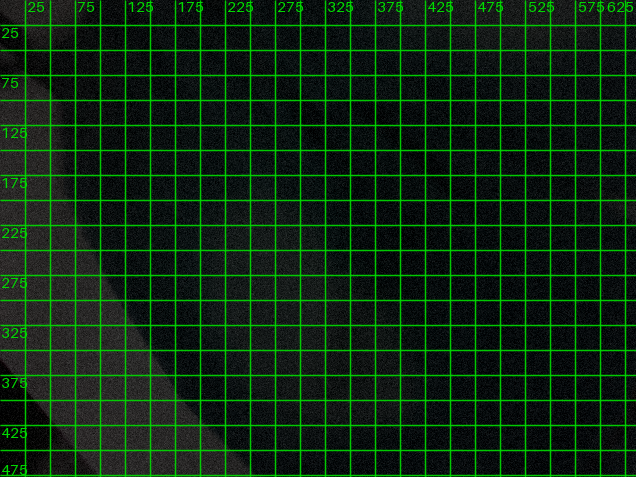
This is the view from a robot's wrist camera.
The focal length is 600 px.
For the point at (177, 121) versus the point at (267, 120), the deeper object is the point at (177, 121).
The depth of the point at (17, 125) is 54.3 cm.
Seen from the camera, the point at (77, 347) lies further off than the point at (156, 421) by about 5.6 cm.
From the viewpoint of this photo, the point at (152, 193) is 42.3 cm away.
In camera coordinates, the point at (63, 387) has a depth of 41.5 cm.
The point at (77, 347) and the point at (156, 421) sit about 9.7 cm from each other.
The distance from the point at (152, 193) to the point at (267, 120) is 10.6 cm.
